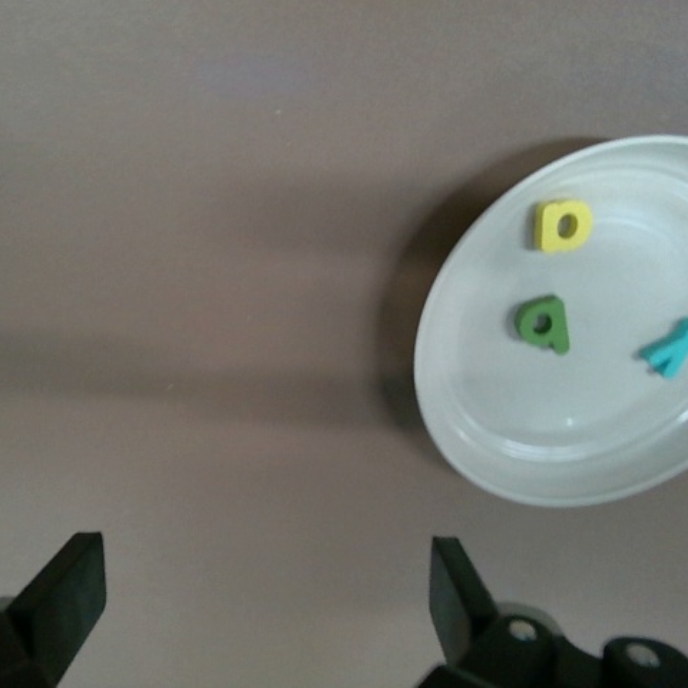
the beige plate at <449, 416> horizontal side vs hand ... right
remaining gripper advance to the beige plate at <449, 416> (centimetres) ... 13.6
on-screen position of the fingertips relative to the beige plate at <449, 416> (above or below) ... below
